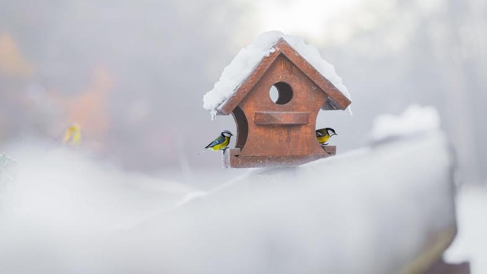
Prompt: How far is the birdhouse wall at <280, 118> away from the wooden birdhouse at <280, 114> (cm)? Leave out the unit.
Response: 1

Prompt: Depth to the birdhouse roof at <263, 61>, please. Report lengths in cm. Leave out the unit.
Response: 170

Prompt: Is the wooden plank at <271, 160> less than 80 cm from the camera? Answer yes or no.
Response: no

